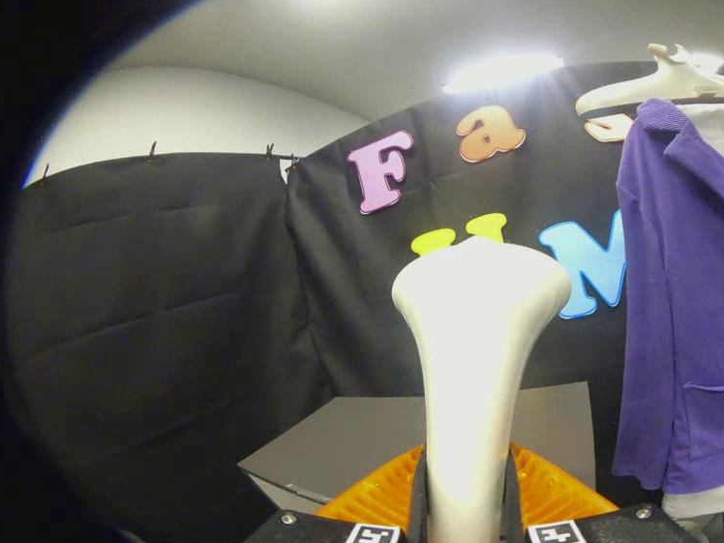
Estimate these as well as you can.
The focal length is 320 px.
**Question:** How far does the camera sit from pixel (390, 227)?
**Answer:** Roughly 107.5 cm from the viewpoint.

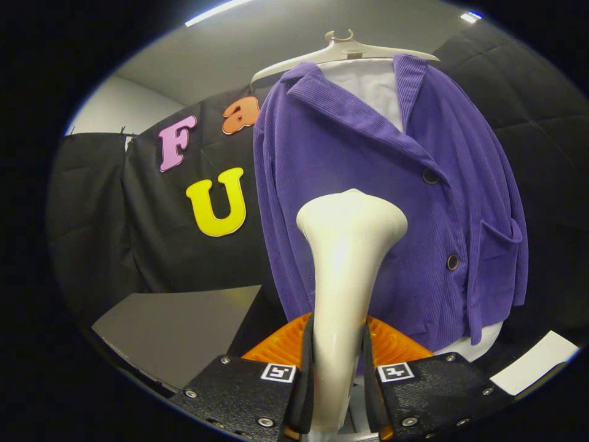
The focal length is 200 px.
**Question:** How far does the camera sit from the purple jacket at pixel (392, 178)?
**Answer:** Roughly 20.9 cm from the viewpoint.

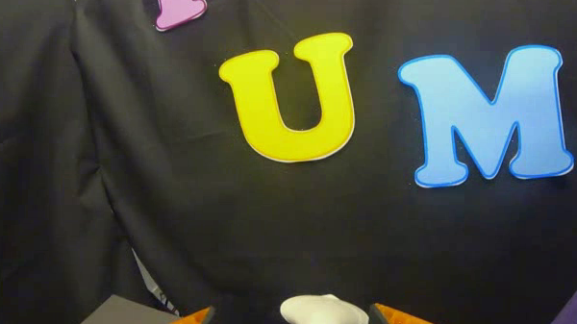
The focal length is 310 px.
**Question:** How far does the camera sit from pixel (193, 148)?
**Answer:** Roughly 78.5 cm from the viewpoint.

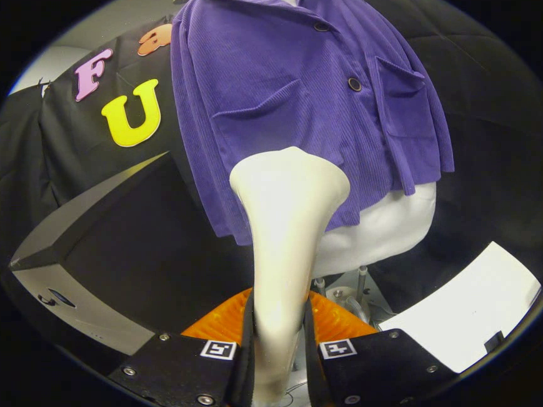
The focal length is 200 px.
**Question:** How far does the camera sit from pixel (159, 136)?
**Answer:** Roughly 72.1 cm from the viewpoint.

